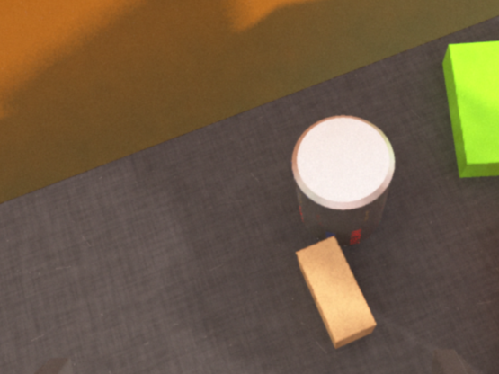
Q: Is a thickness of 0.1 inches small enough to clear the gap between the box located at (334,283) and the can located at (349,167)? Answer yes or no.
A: Yes
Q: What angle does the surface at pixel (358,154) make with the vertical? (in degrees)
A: 90°
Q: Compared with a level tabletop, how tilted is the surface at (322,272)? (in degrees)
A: 0°
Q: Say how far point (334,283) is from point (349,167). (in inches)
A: 3.6 inches
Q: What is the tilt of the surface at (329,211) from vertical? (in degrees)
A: 1°
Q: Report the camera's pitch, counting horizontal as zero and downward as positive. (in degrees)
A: 67°
